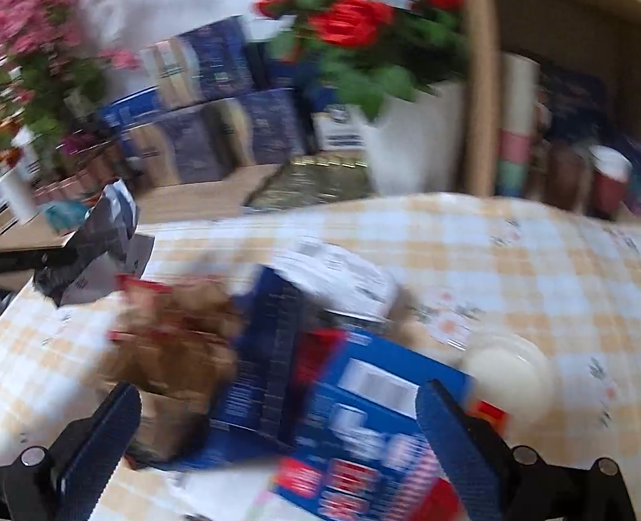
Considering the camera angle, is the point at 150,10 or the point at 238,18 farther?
the point at 150,10

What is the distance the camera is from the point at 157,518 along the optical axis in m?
0.19

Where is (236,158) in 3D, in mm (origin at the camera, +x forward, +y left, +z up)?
(718, 179, 228)

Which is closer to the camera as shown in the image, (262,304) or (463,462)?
(463,462)

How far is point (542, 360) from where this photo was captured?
0.25 m

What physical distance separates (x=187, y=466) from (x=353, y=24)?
39.1 centimetres

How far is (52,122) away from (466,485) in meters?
1.11

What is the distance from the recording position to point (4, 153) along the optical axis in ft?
2.31

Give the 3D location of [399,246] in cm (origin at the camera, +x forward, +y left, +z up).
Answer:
(39.9, -9.3, 1.8)

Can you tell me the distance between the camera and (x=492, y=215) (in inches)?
16.29

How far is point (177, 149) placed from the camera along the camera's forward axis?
66.6cm

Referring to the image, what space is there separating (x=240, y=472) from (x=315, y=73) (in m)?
0.66

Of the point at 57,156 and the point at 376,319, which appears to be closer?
the point at 376,319

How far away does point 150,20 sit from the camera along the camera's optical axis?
2.133 feet

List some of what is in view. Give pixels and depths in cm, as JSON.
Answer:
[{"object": "blue carton", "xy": [351, 411], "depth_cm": 16.5}]

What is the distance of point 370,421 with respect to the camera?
161 mm

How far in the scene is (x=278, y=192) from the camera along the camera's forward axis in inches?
23.62

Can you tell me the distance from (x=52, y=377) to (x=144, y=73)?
827 mm
